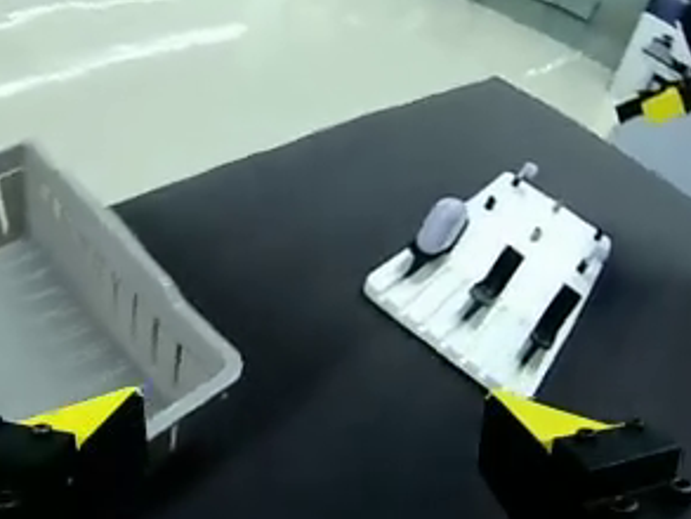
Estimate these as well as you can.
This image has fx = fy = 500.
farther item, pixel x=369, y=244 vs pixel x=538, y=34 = pixel x=538, y=34
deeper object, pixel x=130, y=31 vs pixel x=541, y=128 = pixel x=130, y=31
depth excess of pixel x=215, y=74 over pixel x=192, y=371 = 2.02 metres
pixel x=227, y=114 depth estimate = 2.00 metres
